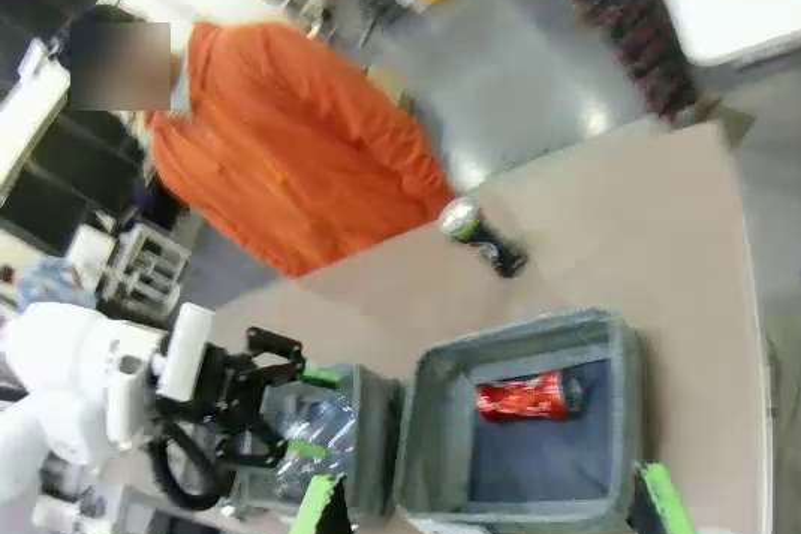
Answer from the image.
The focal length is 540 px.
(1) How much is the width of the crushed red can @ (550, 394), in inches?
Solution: 1.7 in
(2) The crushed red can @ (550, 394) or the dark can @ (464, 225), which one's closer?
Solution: the crushed red can
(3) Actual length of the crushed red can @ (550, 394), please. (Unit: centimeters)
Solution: 12.9 cm
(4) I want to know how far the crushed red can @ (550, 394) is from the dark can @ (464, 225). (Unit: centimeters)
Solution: 24.9 cm
